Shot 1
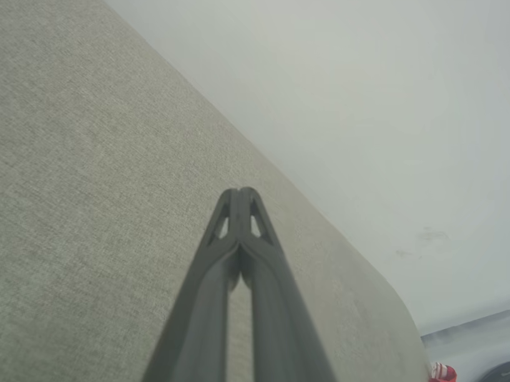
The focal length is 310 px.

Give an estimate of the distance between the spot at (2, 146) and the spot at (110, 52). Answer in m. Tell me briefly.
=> Just about 0.165 metres.
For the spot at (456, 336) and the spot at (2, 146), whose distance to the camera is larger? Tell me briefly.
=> The spot at (456, 336).
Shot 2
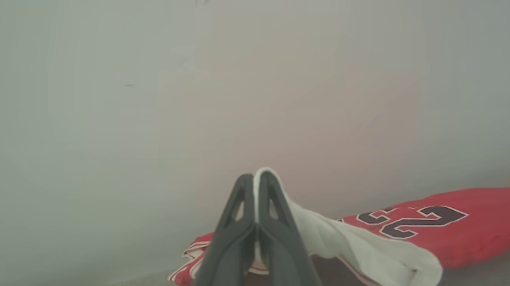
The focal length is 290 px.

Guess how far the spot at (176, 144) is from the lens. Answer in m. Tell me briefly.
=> Depth: 0.435 metres.
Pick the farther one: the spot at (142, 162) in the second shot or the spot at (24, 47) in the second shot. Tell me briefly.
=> The spot at (142, 162) in the second shot is farther.
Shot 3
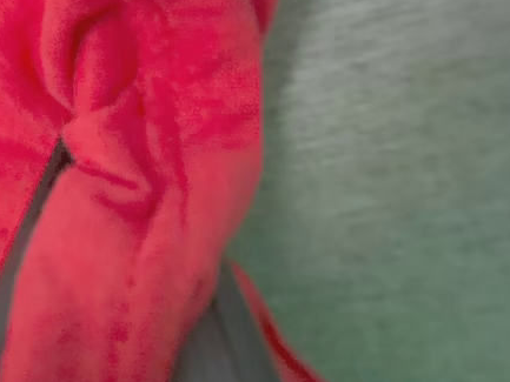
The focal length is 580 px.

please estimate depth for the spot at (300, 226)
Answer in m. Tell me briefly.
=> Close to 0.098 metres.
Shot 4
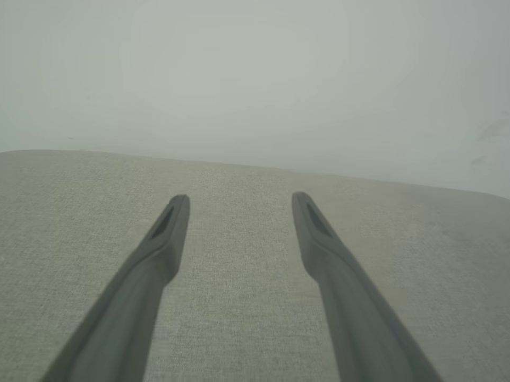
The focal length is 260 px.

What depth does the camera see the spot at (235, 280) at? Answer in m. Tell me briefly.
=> 0.245 metres, roughly.
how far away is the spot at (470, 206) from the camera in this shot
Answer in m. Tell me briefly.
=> It's roughly 0.475 metres from the lens.
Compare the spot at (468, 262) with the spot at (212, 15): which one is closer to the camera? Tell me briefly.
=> Closer: the spot at (468, 262)
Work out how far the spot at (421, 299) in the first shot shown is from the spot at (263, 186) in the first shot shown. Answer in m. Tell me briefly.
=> Approximately 0.920 metres.
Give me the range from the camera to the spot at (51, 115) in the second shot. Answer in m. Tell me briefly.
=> Maybe 0.392 metres.
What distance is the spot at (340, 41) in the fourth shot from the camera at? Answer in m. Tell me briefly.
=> 0.555 metres or so.
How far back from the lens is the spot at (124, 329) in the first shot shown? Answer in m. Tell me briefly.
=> Depth: 0.170 metres.
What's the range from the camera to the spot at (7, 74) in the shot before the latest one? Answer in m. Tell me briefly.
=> Somewhere near 0.094 metres.
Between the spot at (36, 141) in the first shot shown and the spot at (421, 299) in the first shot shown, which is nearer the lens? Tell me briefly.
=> Going with the spot at (36, 141) in the first shot shown.
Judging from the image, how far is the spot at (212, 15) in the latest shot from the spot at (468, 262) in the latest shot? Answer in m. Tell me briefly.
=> I'd say 0.602 metres.
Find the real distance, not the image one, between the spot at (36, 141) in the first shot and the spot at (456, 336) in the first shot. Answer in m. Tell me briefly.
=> That's roughly 1.398 metres.
